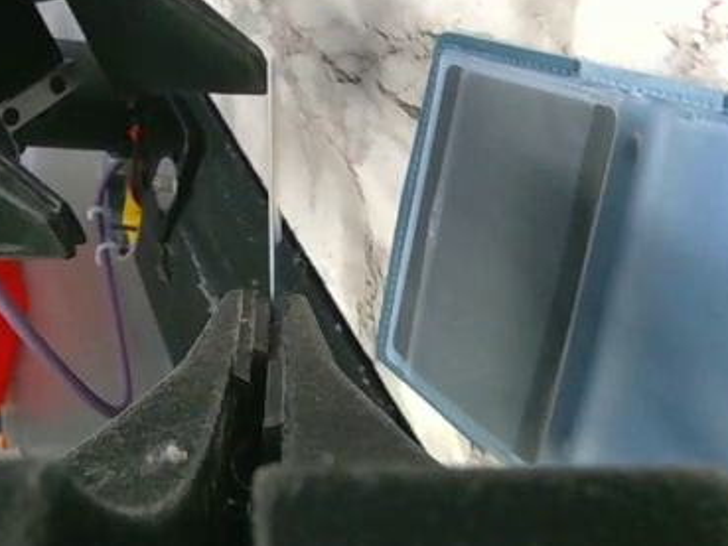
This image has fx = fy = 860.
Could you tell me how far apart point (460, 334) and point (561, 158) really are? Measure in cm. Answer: 5.7 centimetres
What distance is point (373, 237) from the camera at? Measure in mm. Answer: 285 millimetres
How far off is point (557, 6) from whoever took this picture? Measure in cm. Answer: 21.0 centimetres
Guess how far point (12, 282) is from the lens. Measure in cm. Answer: 79.0 centimetres
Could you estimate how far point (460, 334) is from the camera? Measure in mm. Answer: 229 millimetres
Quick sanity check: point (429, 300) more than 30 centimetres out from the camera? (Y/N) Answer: N
